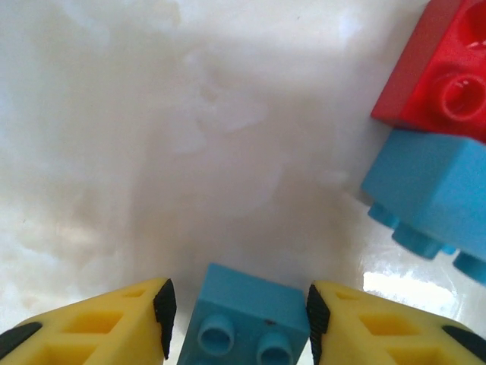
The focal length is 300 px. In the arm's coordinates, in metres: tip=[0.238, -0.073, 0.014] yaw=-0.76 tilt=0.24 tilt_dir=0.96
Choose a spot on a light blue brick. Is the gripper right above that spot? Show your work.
Light blue brick: pixel (247, 315)
Going straight down, the gripper lands at: (240, 294)
Gap right in the picture ~ 0.001 m
Gap up in the picture ~ 0.003 m
Picture right, in the arm's axes = (cos(yaw), sin(yaw)) = (cos(-0.76), sin(-0.76)) = (0.725, -0.689)
Picture up, in the arm's axes = (-sin(yaw), cos(yaw)) = (0.689, 0.725)
Move = gap right * picture right + gap up * picture up = 0.001 * (0.725, -0.689) + 0.003 * (0.689, 0.725) = (0.003, 0.001) m
New position = tip + move = (0.238, -0.073) + (0.003, 0.001) = (0.241, -0.072) m
Length of the move = sqrt(0.003**2 + 0.001**2) = 0.003 m
Lined up (within 0.02 m)? 0.003 < 0.02, so yes
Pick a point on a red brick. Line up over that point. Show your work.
Red brick: pixel (448, 84)
Going straight down, the gripper lands at: (240, 294)
Gap right in the picture ~ 0.042 m
Gap up in the picture ~ 0.060 m
Picture right, in the arm's axes = (cos(yaw), sin(yaw)) = (cos(-0.76), sin(-0.76)) = (0.725, -0.689)
Picture up, in the arm's axes = (-sin(yaw), cos(yaw)) = (0.689, 0.725)
Move = gap right * picture right + gap up * picture up = 0.042 * (0.725, -0.689) + 0.060 * (0.689, 0.725) = (0.072, 0.015) m
New position = tip + move = (0.238, -0.073) + (0.072, 0.015) = (0.310, -0.058) m
Length of the move = sqrt(0.072**2 + 0.015**2) = 0.074 m
Lined up before the move (within 0.02 m)? 0.074 >= 0.02, so no
